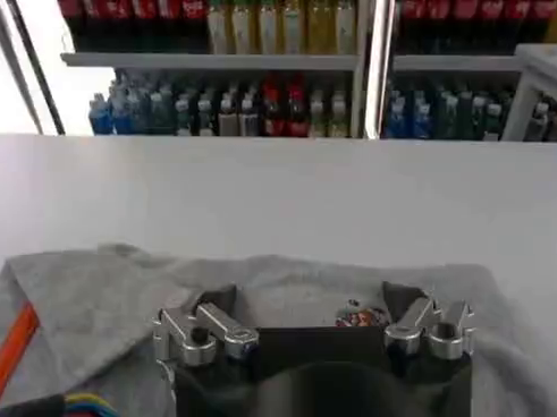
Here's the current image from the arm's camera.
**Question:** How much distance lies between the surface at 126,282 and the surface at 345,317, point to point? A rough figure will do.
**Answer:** 14 centimeters

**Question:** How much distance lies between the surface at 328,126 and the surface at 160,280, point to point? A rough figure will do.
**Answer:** 104 centimeters

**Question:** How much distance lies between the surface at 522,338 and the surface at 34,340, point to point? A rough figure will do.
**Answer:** 27 centimeters

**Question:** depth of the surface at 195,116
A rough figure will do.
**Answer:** 125 centimeters

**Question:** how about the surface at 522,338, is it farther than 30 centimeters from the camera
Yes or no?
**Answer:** no

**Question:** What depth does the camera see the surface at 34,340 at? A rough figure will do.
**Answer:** 21 centimeters

